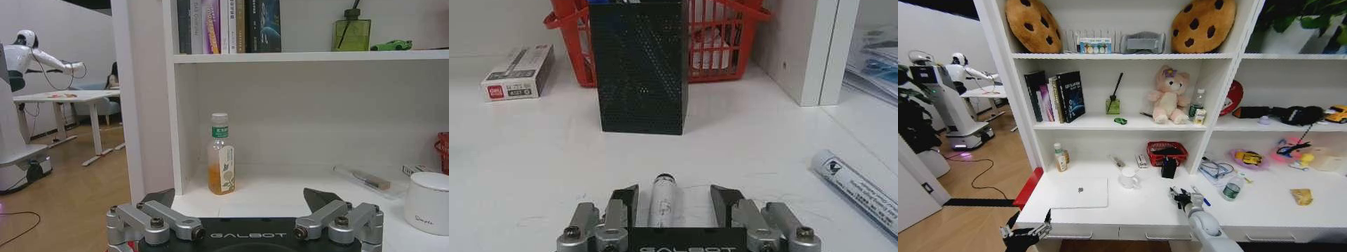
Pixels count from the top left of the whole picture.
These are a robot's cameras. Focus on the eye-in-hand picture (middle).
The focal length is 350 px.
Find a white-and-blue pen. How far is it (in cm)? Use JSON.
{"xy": [876, 208], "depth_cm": 19.6}
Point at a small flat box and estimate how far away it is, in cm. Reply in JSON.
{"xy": [519, 71], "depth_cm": 39.3}
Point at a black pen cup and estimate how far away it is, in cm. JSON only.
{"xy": [642, 61], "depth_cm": 26.8}
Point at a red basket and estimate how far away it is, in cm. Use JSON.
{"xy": [725, 18], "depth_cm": 36.5}
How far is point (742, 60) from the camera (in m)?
0.395
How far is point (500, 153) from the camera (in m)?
0.281
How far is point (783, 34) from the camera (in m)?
0.372
